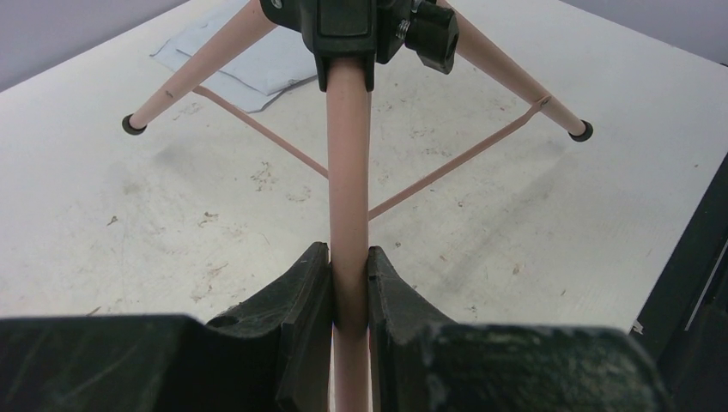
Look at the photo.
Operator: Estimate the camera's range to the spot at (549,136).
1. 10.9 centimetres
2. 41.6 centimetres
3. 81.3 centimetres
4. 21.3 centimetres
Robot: 2.
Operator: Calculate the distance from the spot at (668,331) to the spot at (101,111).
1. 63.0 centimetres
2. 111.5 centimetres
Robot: 1.
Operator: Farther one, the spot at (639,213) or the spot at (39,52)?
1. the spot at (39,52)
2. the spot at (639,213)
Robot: 1.
